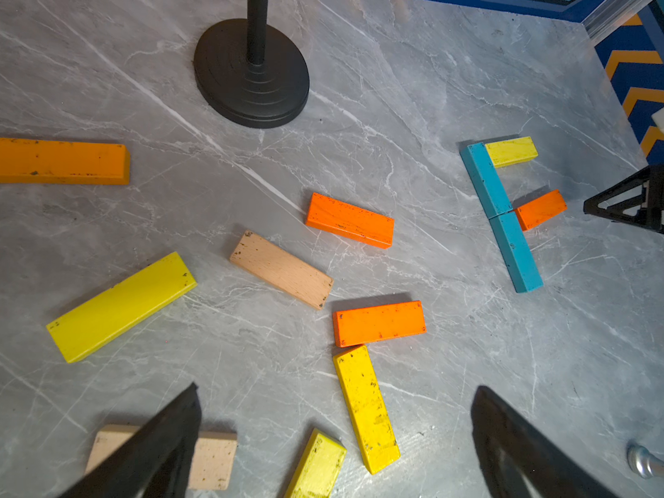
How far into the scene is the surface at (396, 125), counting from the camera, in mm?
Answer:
337 millimeters.
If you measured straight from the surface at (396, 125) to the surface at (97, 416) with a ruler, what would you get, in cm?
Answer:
37.4 centimeters.
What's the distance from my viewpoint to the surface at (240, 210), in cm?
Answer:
26.0 centimeters.
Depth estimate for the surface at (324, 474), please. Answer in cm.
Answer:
21.8 centimeters.
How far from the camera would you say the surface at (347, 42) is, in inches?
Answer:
13.6 inches.
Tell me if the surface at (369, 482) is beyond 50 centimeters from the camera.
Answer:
No.
